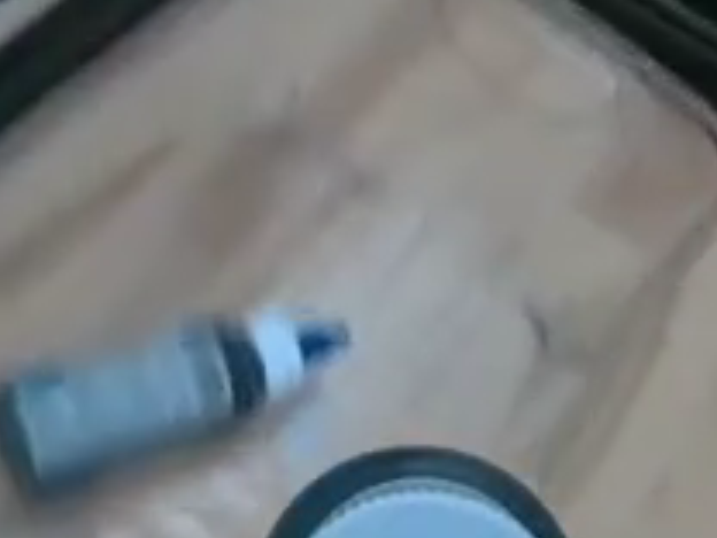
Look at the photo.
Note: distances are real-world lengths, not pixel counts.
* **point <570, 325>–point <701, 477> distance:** 8 centimetres
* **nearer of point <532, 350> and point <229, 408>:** point <229, 408>
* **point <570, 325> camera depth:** 45 centimetres
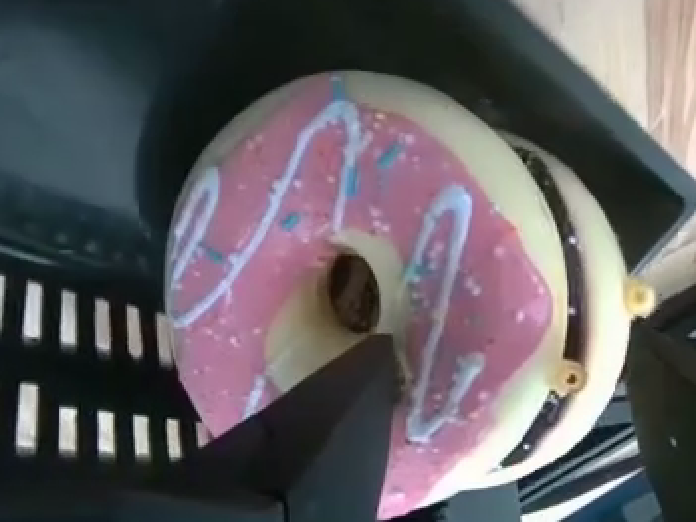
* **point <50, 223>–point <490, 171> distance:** 9 centimetres
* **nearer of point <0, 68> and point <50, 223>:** point <0, 68>
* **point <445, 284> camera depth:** 10 centimetres
